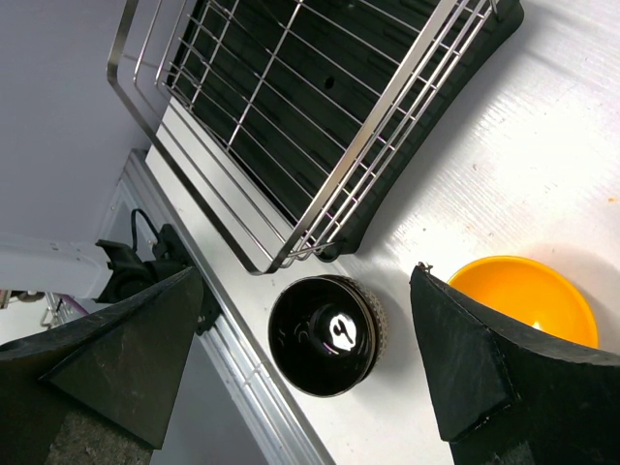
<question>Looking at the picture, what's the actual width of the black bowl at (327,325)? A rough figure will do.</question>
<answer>approximately 115mm</answer>
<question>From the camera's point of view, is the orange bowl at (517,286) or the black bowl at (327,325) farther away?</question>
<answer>the black bowl</answer>
